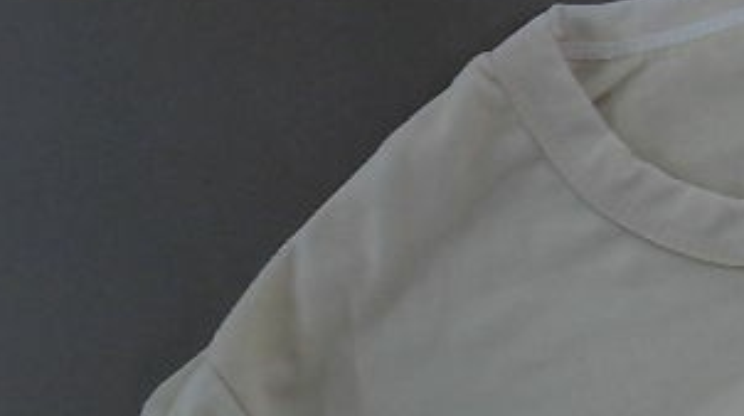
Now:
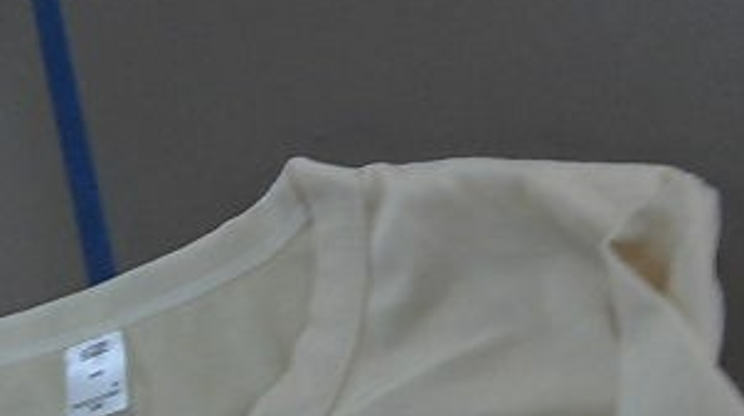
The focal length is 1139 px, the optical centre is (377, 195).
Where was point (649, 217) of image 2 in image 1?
out of view
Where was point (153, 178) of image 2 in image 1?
out of view
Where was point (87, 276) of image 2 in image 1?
out of view
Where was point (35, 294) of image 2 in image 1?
out of view
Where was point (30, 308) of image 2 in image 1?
out of view
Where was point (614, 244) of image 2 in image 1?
out of view
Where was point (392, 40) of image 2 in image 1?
out of view
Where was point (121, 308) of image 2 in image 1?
out of view
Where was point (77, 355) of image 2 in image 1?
out of view
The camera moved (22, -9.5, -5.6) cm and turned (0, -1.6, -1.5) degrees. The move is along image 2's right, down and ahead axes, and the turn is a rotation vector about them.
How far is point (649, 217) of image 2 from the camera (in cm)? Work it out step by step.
Match in image 1: out of view, so can't triangulate
Estimated depth: about 27.4 cm
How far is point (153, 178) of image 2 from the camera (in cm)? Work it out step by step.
Match in image 1: out of view, so can't triangulate
Estimated depth: about 35.2 cm
